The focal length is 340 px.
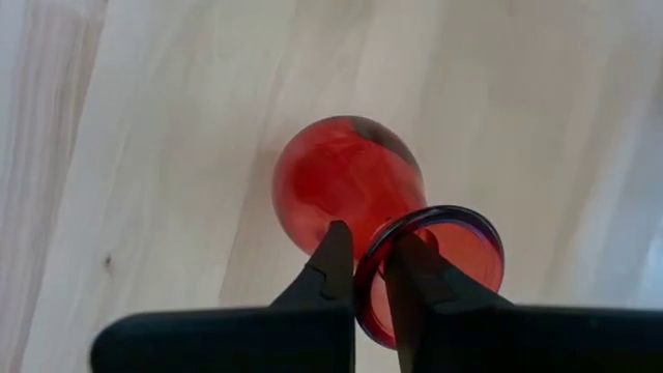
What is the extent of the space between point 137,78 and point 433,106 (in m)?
0.181

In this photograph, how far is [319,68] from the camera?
0.206 metres

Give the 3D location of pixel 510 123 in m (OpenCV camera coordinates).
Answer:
(0.129, -0.044, 0.240)

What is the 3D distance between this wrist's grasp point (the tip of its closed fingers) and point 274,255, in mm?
115

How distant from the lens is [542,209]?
0.253m

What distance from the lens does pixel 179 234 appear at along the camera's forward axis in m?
0.198

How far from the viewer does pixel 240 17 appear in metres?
0.193

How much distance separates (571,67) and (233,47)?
9.46 inches

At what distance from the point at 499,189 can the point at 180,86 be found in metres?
0.223

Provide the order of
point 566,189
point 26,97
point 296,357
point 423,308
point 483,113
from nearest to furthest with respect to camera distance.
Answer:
point 296,357 → point 423,308 → point 26,97 → point 483,113 → point 566,189

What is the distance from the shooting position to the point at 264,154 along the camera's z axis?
0.670 ft

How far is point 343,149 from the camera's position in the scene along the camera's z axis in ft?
0.452

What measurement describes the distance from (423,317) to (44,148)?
211mm

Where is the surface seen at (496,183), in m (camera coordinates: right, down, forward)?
(0.120, -0.001, 0.242)

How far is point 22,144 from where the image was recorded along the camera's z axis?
0.578ft

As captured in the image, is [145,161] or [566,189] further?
[566,189]

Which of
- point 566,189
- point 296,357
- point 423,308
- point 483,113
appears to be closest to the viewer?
point 296,357

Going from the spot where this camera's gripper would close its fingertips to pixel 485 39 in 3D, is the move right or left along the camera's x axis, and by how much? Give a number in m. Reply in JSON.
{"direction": "right", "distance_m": 0.096}

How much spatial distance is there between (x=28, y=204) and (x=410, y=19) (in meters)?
0.247

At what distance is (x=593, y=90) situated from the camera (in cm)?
25.2

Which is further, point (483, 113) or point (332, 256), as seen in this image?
point (483, 113)

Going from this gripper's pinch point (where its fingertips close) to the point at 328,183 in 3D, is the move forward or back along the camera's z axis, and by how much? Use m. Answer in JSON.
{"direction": "forward", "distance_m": 0.025}

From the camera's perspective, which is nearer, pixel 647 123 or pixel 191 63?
pixel 191 63

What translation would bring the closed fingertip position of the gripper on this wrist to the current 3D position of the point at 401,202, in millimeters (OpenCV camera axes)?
(14, -12, 7)

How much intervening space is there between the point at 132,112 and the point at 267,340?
0.191 meters

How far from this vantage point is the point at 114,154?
0.186 m

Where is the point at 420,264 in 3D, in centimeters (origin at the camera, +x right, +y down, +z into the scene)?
(2.0, 1.8, 7.6)
